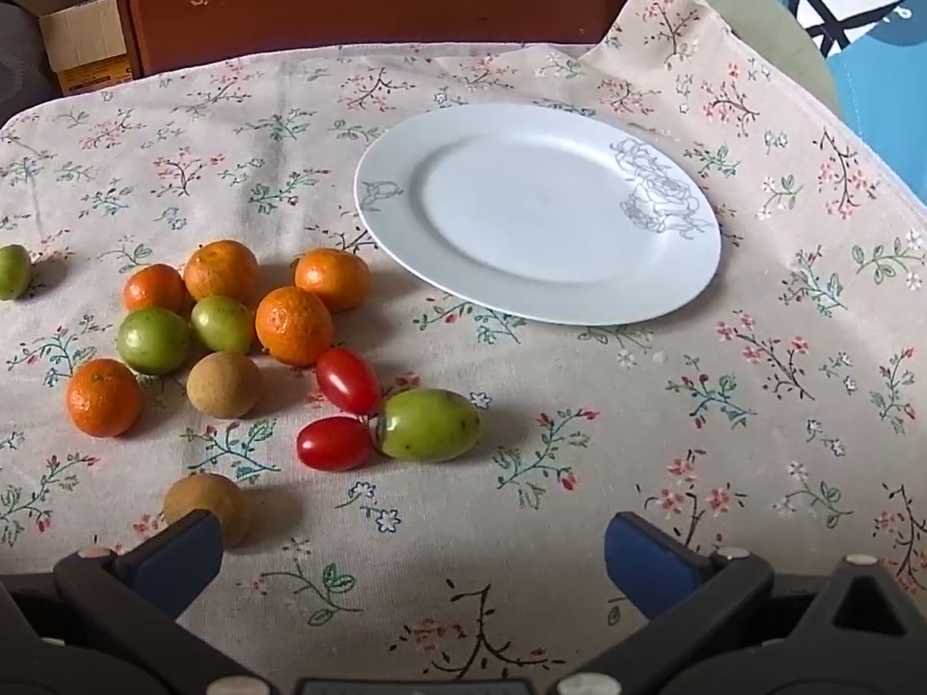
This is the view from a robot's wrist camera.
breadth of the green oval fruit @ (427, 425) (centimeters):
3.5
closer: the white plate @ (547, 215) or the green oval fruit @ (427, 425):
green oval fruit
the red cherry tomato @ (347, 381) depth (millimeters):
227
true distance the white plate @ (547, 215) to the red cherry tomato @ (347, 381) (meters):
0.161
